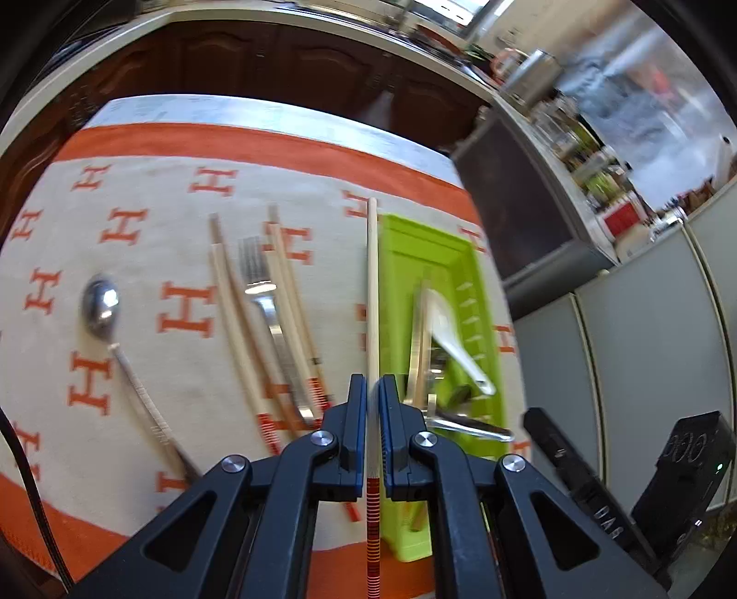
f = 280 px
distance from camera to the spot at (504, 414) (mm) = 228
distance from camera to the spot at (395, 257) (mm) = 304
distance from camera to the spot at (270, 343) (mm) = 217
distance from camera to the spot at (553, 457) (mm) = 130
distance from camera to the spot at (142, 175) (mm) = 213
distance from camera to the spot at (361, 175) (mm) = 343
